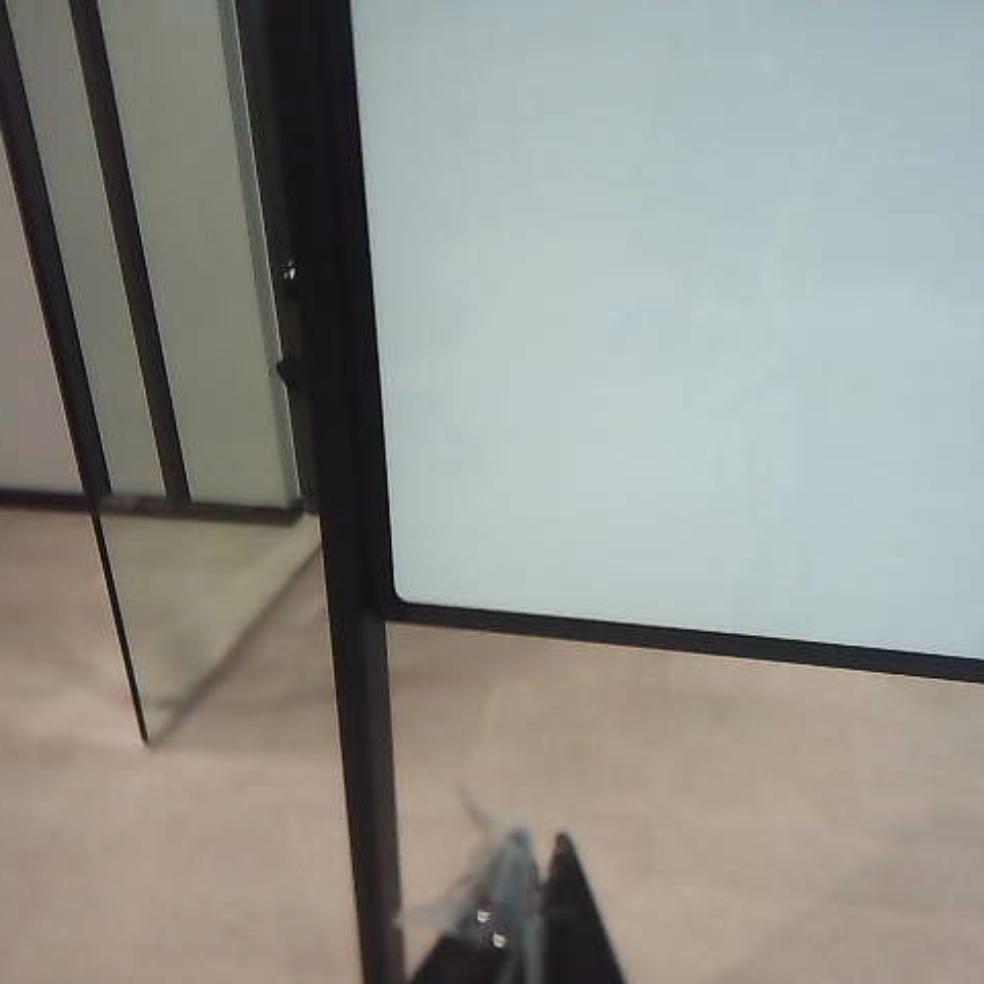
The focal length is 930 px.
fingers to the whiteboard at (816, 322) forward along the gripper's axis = 40.5 cm.
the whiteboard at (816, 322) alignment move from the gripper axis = Right by 10.5 cm, then down by 7.8 cm.
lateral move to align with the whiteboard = Right by 10.5 cm.
